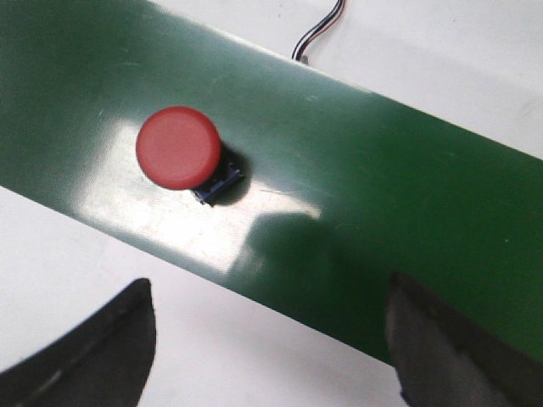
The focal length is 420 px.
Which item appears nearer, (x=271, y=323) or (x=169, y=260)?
(x=169, y=260)

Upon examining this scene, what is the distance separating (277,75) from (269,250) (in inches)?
4.24

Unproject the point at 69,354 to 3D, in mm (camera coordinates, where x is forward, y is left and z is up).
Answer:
(76, 36, -29)

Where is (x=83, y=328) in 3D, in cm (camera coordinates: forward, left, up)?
(8.6, 3.8, -2.8)

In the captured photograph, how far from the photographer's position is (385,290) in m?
0.246

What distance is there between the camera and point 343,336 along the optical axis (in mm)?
246

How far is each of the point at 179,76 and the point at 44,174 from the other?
0.103 metres

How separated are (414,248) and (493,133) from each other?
13.3 cm

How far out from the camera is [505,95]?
0.320m

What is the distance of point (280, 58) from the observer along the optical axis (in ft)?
0.853

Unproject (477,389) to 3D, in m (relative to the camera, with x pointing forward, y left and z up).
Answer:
(0.070, -0.034, -0.032)

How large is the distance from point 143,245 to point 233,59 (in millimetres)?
127

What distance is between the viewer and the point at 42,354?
0.077m

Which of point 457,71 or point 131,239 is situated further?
point 457,71

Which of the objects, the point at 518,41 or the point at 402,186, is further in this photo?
the point at 518,41

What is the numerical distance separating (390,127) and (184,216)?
0.447 ft

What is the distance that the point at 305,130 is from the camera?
0.255 m

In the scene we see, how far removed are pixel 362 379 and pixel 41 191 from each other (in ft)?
0.846

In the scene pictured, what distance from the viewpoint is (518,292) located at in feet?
0.795

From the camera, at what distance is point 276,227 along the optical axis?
0.252 meters

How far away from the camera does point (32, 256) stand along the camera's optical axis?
1.086 ft
